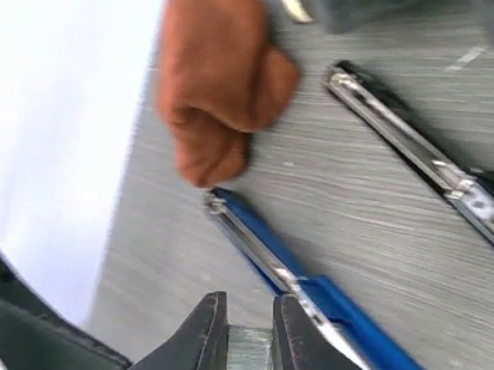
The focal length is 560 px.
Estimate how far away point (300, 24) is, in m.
0.462
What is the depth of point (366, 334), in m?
0.361
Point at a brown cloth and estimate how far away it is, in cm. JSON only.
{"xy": [227, 80], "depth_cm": 42.7}
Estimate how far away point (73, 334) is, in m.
0.208
